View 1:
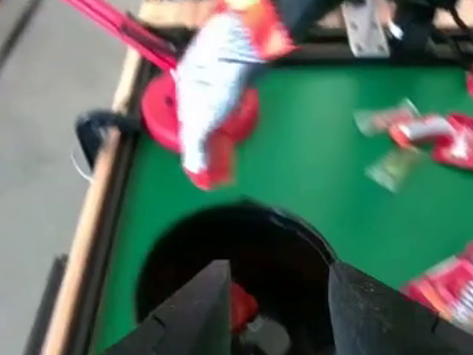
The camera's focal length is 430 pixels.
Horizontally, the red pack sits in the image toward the right.
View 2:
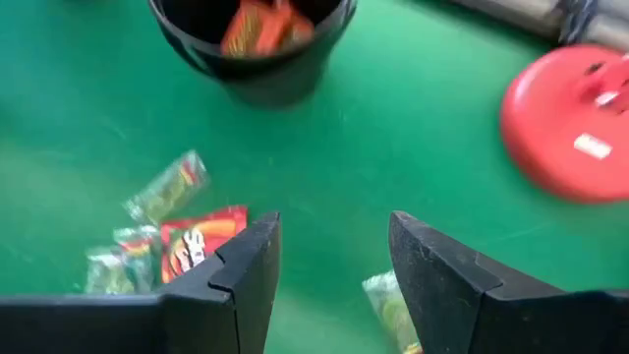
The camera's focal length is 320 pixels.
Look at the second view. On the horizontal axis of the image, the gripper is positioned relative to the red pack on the right.
